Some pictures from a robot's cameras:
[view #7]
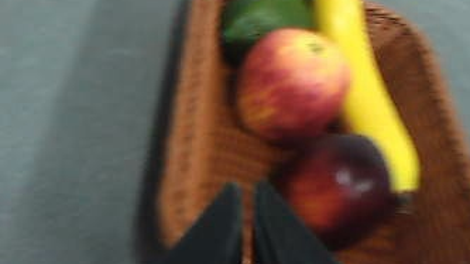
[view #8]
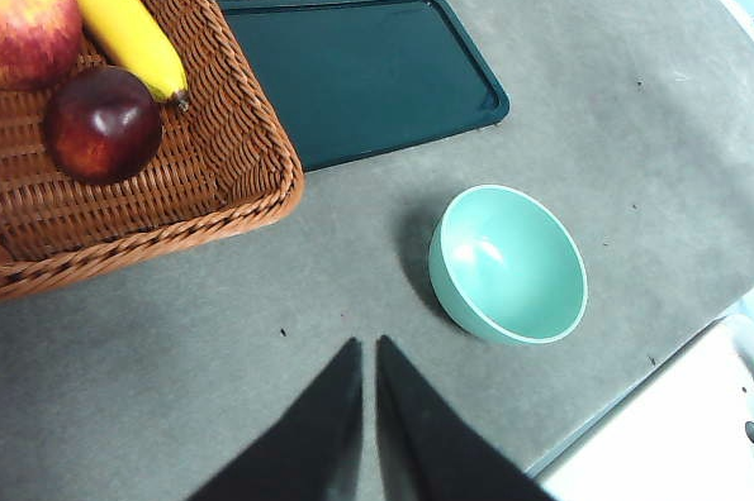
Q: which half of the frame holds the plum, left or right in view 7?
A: Right
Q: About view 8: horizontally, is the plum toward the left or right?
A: Left
